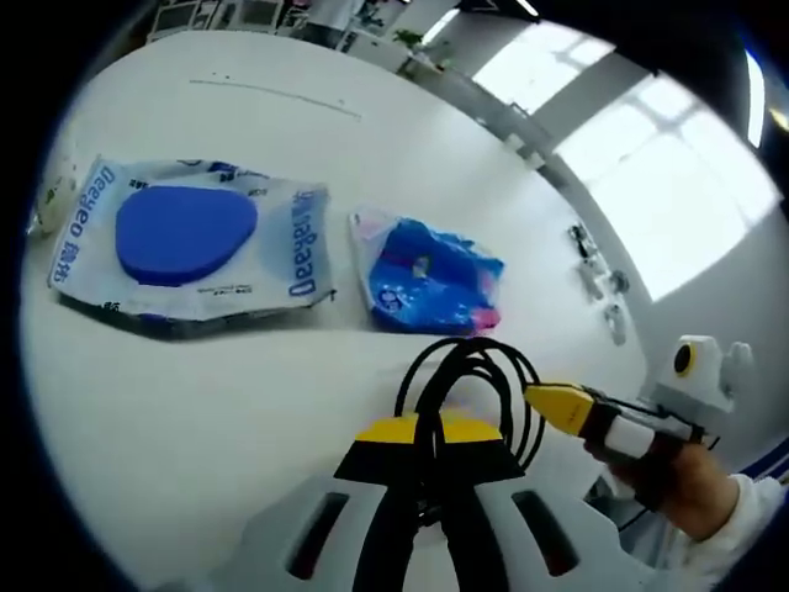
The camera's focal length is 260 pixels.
Question: Does the blue tissue pack have a width larger than 0.03 m? Return a boolean.
Answer: True

Question: What distance separates the white table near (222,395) from the camera?
Answer: It's 0.096 m away.

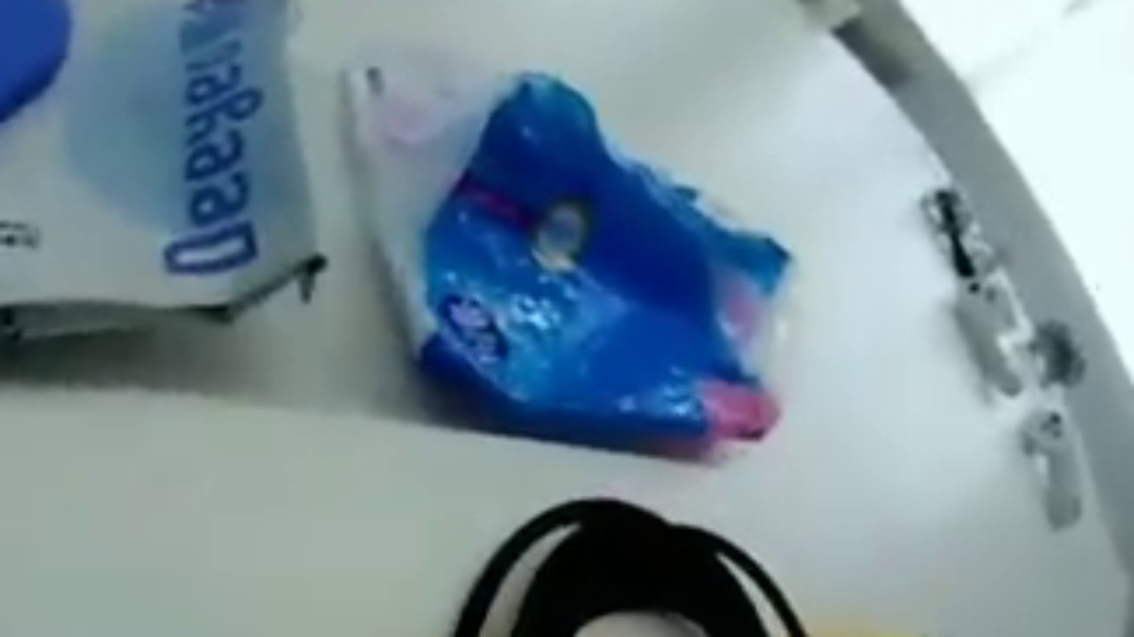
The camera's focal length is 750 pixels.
Question: What distance separates the blue tissue pack from the camera?
Answer: It's 0.193 m away.

